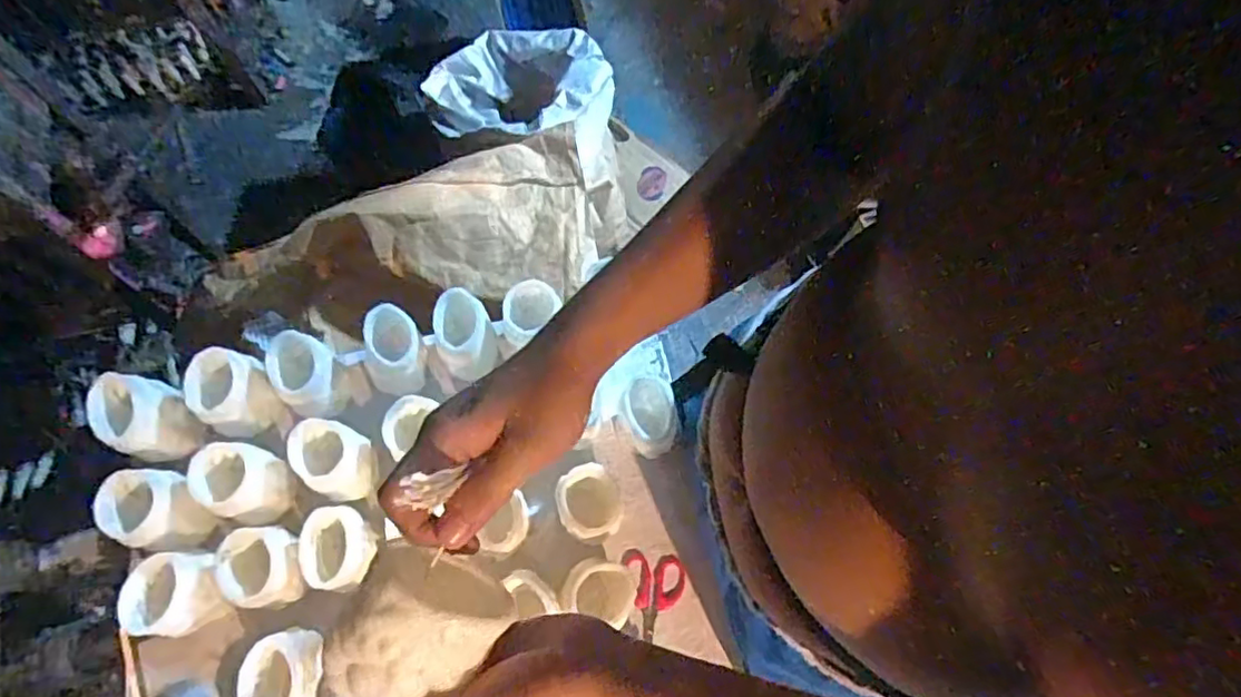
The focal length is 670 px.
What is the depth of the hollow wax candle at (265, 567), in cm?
66.4
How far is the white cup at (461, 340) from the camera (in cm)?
73.7
